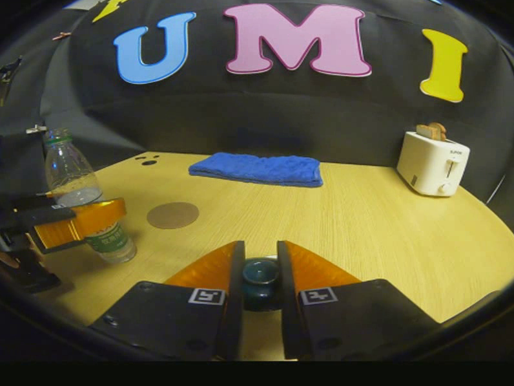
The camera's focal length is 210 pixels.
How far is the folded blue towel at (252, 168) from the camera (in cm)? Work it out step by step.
Real size ≈ 36.6 cm
Opposite edges: (192, 165), (319, 172)
Size in the image = √((319 - 192)² + (172 - 165)²) = 127 px
Distance from the camera = focal length × real size / size in the image = 210 × 36.6 / 127 = 60.5 cm
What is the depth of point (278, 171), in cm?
55.5
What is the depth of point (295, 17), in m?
0.410
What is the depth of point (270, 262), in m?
0.117
